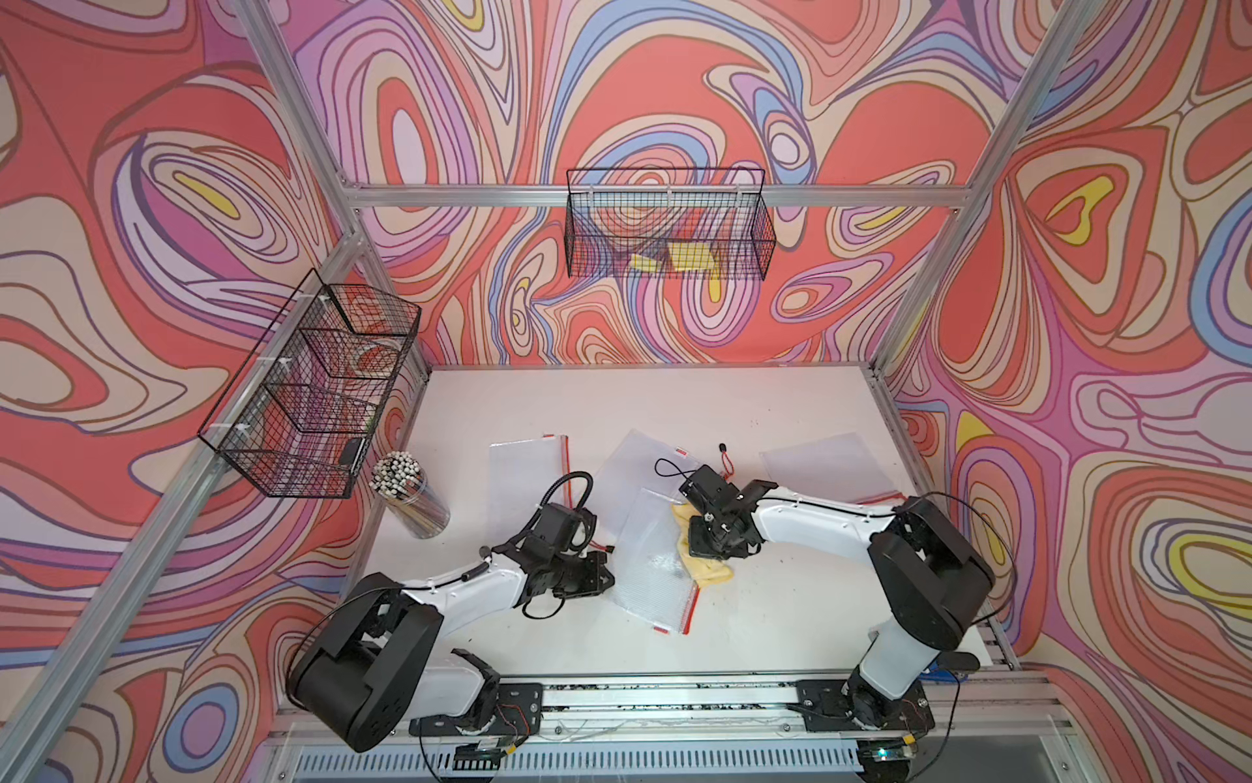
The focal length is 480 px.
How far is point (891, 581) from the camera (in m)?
0.478
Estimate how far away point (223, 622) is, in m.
0.660
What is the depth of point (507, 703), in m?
0.748
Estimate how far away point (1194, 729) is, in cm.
57.2
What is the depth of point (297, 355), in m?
0.756
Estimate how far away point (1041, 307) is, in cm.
77.6
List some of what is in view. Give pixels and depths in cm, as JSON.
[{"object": "yellow sticky note pad", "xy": [686, 254], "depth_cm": 91.5}, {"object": "small yellow sticky note", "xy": [647, 263], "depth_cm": 83.9}]
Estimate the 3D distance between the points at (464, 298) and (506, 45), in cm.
51.3
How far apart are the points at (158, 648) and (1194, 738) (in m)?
1.239
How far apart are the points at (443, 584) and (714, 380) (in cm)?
89.4
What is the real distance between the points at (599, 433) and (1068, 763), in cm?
94.4
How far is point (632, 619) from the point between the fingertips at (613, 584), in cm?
6.8
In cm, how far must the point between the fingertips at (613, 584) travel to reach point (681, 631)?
14.2
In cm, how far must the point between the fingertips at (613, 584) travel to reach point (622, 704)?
18.7
